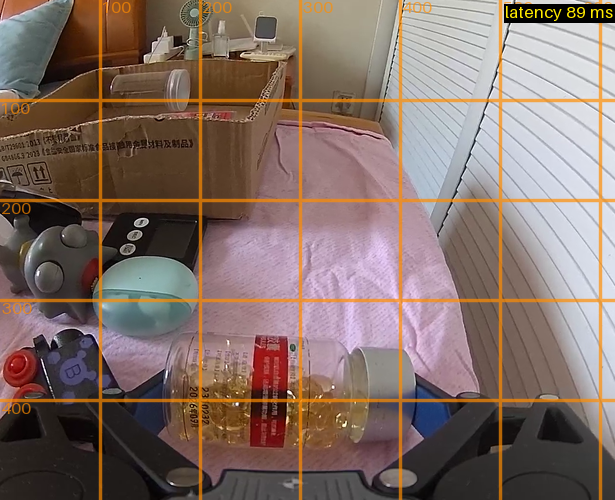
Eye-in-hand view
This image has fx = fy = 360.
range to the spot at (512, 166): 43.1 cm.
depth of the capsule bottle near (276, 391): 10.9 cm.
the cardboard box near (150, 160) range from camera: 21.3 cm.
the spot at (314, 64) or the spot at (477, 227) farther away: The spot at (314, 64).
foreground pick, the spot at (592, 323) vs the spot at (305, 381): The spot at (305, 381).
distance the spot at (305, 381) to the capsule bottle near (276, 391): 1.0 cm.
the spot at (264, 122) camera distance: 25.7 cm.
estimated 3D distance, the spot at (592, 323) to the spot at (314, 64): 123.2 cm.
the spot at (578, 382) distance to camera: 26.8 cm.
